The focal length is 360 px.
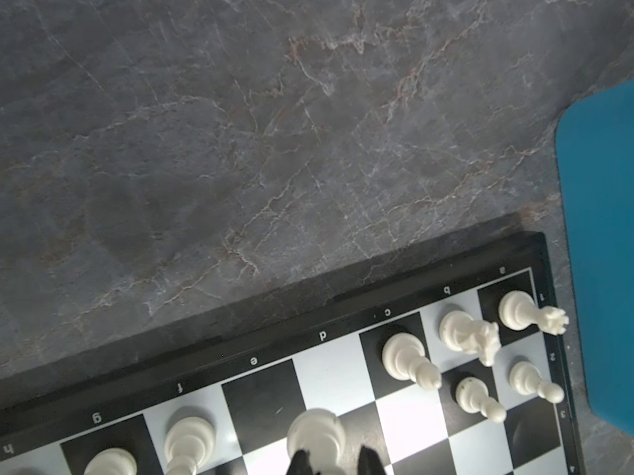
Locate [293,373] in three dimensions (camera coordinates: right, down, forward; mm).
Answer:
(-10, 56, 154)

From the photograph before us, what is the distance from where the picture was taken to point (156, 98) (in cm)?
16.1

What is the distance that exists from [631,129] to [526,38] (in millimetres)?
71

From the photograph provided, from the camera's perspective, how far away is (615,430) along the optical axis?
207mm

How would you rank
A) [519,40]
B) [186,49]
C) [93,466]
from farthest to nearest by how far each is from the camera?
[519,40], [186,49], [93,466]

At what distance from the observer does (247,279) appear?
16.8cm

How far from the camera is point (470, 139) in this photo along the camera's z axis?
187mm

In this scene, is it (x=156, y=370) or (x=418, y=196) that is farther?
(x=418, y=196)

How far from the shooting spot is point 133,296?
160mm

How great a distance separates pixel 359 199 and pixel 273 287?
5.8 cm

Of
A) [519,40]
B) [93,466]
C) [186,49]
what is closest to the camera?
[93,466]

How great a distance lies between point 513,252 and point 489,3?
12.0 centimetres

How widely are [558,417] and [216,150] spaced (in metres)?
0.216

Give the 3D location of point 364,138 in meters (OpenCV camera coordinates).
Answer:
(0.024, -0.045, 0.177)

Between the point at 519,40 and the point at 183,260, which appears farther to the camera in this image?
the point at 519,40

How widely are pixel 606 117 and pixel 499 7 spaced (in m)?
0.076

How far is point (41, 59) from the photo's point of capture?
0.154m

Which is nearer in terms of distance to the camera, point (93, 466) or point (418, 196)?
point (93, 466)

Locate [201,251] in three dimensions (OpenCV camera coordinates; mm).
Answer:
(-51, 6, 165)

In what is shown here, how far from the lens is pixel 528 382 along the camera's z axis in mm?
166

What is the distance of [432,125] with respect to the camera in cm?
18.3

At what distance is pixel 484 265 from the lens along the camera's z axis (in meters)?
0.171
